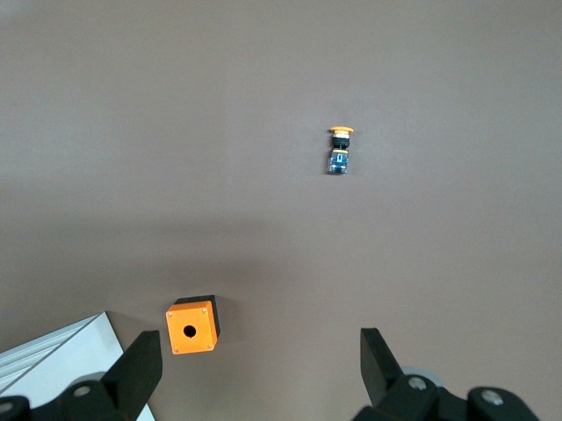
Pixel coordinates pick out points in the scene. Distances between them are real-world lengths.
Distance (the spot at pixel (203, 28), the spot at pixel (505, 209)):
62.0 cm
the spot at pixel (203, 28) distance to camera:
57.9 cm
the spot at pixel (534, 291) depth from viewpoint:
62.2 cm
